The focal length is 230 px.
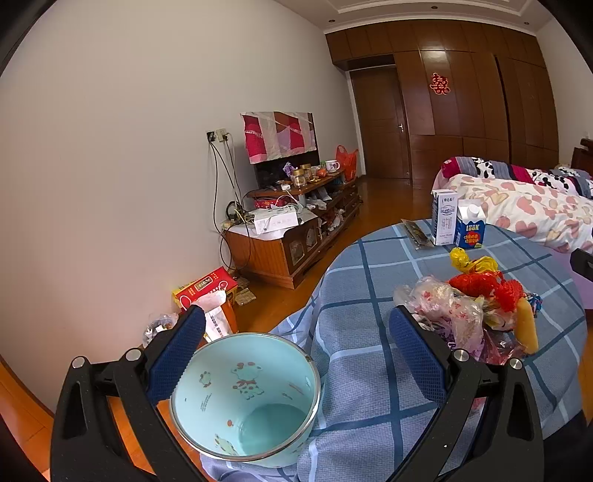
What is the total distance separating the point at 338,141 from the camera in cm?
306.2

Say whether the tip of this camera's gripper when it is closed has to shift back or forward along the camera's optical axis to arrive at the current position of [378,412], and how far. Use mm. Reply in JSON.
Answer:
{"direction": "forward", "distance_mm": 59}

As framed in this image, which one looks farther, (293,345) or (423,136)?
(423,136)

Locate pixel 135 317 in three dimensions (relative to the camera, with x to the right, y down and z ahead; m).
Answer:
(-0.903, 0.409, 0.999)

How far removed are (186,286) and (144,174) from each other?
0.677 m

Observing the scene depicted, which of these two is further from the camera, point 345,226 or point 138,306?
point 345,226

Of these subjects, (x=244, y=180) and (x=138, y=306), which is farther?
(x=244, y=180)

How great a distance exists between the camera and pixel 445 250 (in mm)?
454

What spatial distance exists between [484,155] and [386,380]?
11.788 feet

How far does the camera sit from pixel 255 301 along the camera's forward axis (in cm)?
138.3

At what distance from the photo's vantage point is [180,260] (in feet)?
4.124

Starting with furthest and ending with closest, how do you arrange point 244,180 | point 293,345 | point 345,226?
point 345,226, point 244,180, point 293,345

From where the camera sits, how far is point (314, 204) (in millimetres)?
1589

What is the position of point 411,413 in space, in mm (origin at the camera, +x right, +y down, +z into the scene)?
(124, 183, 174)

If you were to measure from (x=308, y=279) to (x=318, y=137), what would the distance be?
1883 millimetres

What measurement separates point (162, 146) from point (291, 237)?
3.136 feet

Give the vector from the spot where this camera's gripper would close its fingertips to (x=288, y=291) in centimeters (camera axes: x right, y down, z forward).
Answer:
(-5.6, 26.4, 130.3)

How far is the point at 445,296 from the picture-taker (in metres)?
0.219

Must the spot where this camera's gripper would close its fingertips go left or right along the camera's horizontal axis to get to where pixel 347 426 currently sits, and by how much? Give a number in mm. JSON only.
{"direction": "right", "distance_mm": 57}

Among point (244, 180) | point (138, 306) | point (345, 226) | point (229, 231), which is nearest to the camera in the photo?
point (138, 306)

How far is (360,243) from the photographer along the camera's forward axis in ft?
1.796

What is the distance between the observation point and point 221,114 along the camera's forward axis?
4.510ft

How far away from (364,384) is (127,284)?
1236 mm

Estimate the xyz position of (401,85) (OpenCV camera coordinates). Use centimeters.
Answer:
(152.9, -231.1, 249.5)

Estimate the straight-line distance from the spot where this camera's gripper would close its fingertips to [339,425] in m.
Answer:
0.196

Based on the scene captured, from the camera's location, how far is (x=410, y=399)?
0.188 meters

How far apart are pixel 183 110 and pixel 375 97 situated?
11.270 ft
